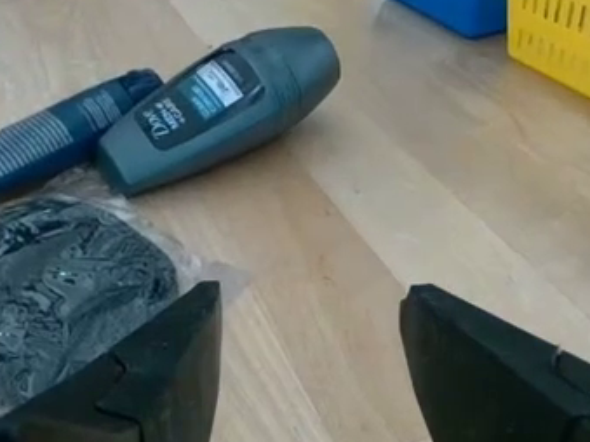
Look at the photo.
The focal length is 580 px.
fingertip-to-wrapped disc at (44,282) lateral offset:
Left: 77 mm
viewer distance to the wrapped disc at (44,282):
179 mm
